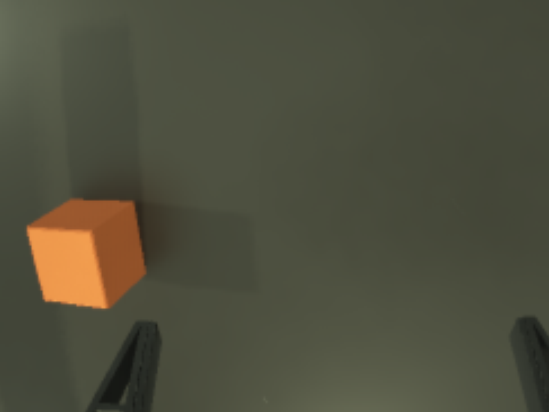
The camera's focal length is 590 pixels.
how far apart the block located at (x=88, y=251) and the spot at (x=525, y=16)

approximately 15.2 centimeters

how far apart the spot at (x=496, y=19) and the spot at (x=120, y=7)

approximately 11.9 centimeters

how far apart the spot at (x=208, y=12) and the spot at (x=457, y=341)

approximately 13.6 centimeters

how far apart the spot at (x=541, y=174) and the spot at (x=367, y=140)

approximately 5.4 centimeters

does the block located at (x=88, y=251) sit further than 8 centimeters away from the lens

yep

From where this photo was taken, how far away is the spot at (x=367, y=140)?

approximately 17.6 centimeters

